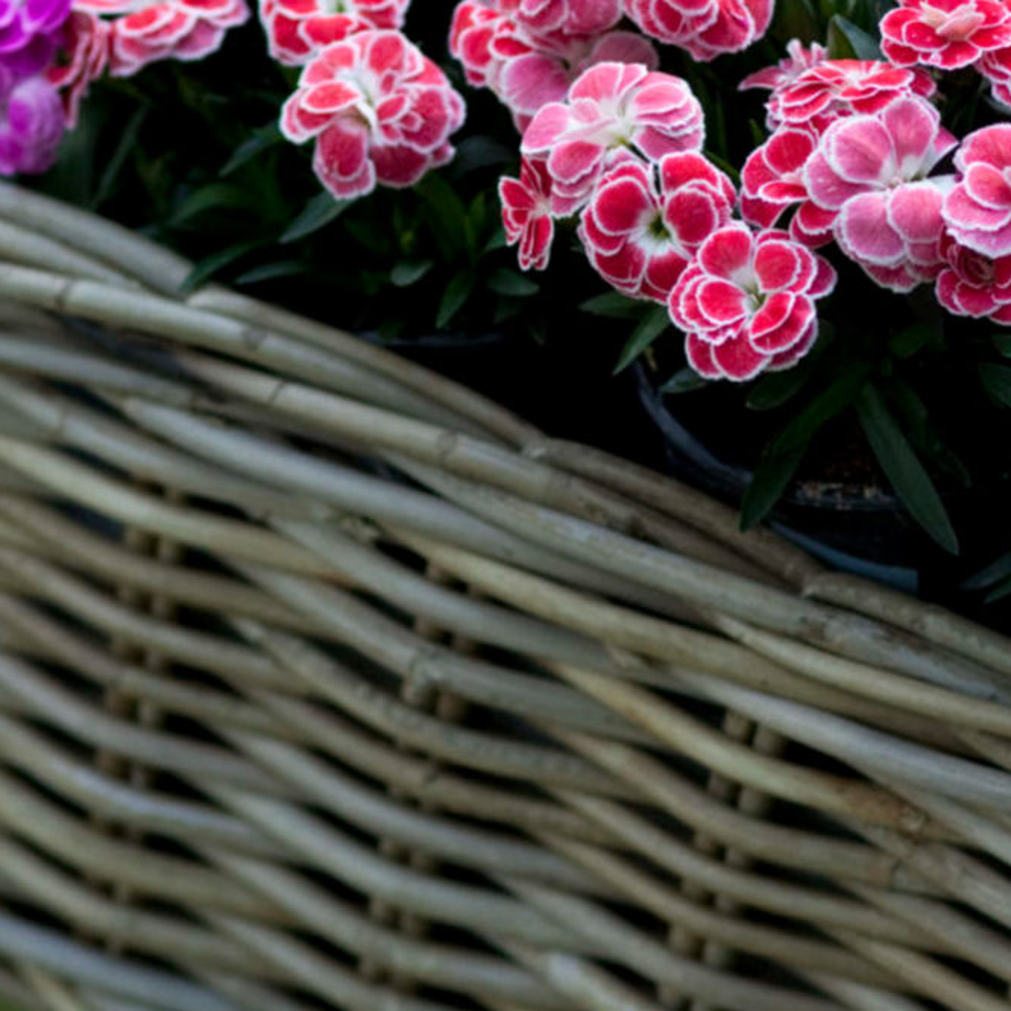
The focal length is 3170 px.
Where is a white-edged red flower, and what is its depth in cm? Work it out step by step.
Pixel: (607, 129)
Edge pixels: (532, 172), (692, 90)
Apparent size = √((692 − 532)² + (172 − 90)²) = 180 px
True size ≈ 3.3 cm
Depth = focal length × true size ÷ apparent size = 3170 × 3.3 ÷ 180 = 58.1 cm
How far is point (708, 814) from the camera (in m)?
0.611
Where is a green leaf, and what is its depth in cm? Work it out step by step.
Pixel: (903, 469)
Edge pixels: (859, 390), (951, 551)
Apparent size = √((951 − 859)² + (551 − 390)²) = 185 px
True size ≈ 3.4 cm
Depth = focal length × true size ÷ apparent size = 3170 × 3.4 ÷ 185 = 58.3 cm
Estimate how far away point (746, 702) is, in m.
0.597
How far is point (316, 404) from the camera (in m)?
0.615
